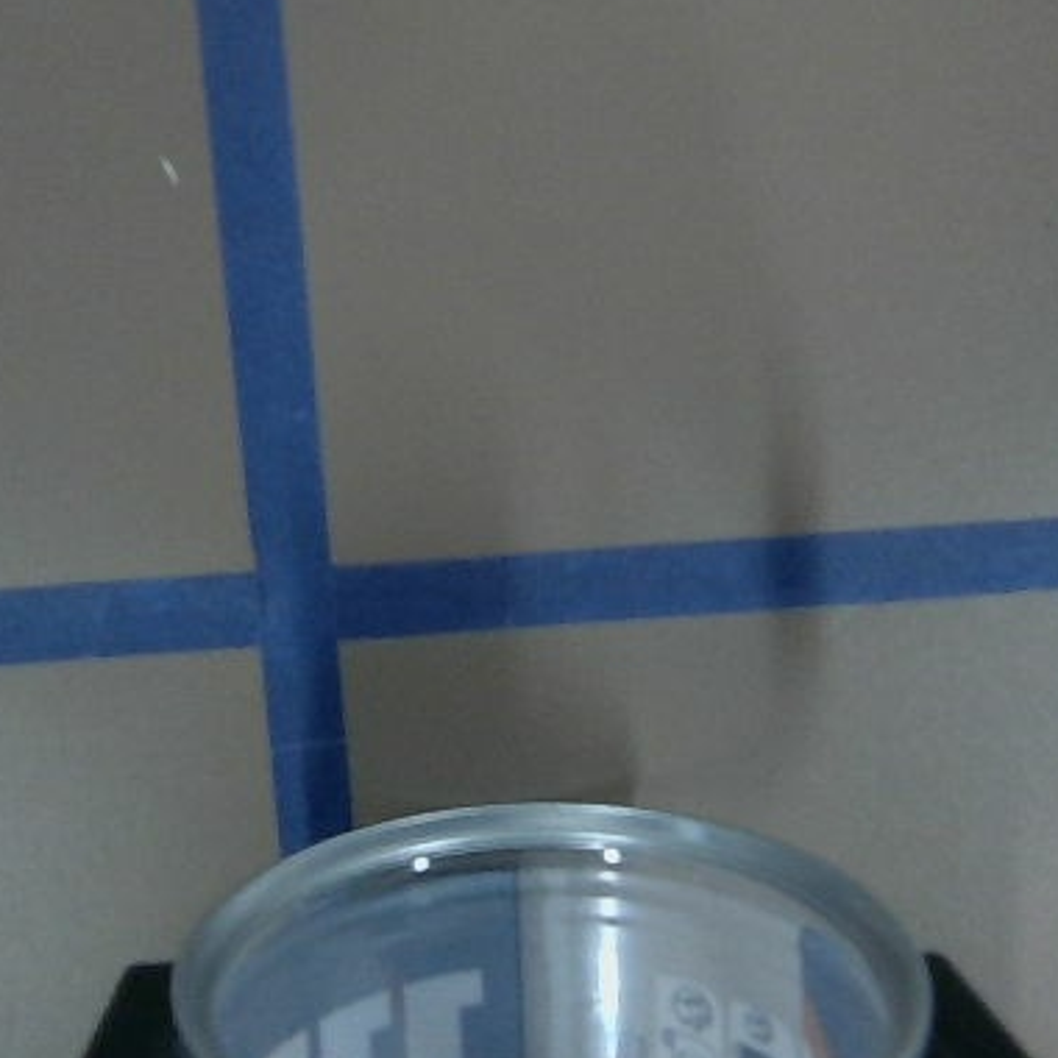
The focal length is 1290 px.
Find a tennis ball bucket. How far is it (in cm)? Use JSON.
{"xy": [510, 1000], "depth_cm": 16.0}
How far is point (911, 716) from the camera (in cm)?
18.0
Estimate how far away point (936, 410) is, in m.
0.173
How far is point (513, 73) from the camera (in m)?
0.163
